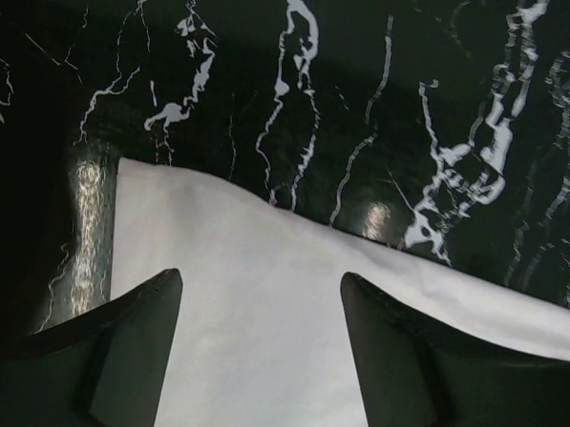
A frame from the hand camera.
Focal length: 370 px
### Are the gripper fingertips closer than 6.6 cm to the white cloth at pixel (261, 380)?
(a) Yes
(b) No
(b) No

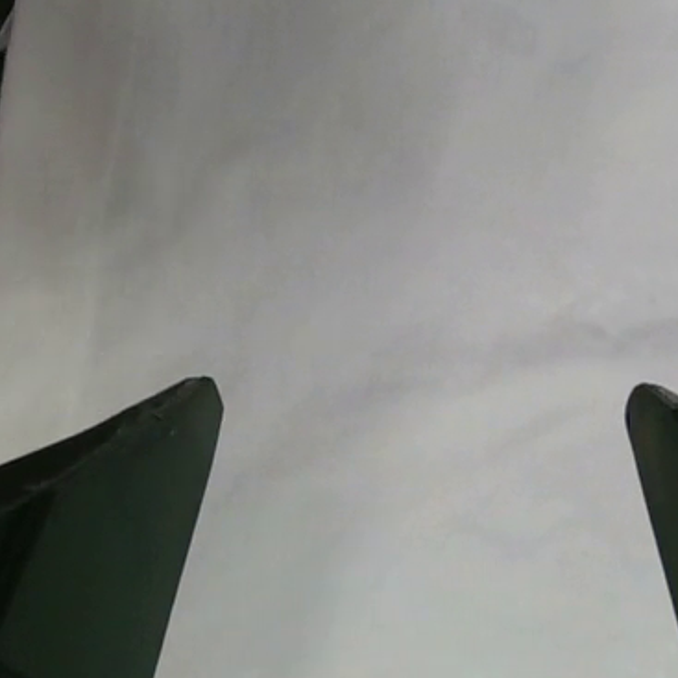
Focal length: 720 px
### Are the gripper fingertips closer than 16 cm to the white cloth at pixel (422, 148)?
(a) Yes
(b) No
(a) Yes

